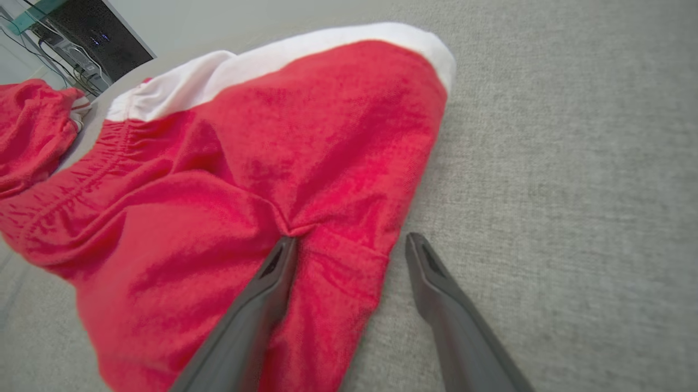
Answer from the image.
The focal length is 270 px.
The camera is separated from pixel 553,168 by 9.3 centimeters.
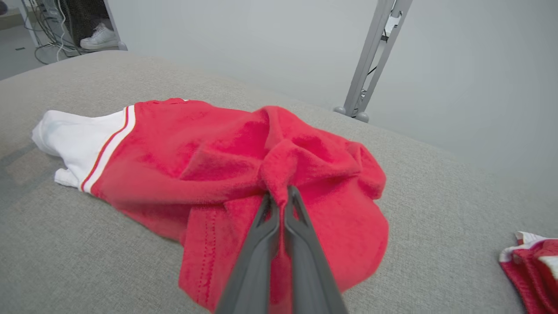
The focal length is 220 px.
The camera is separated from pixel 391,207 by 24.4 centimeters.
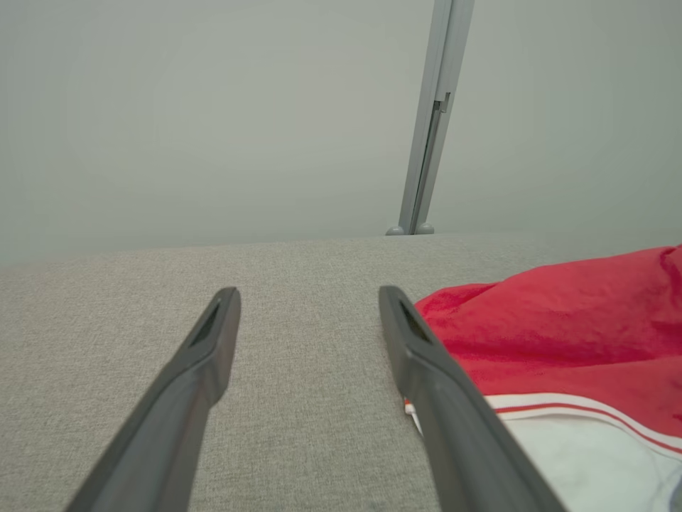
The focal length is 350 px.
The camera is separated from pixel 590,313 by 23.5 centimeters.
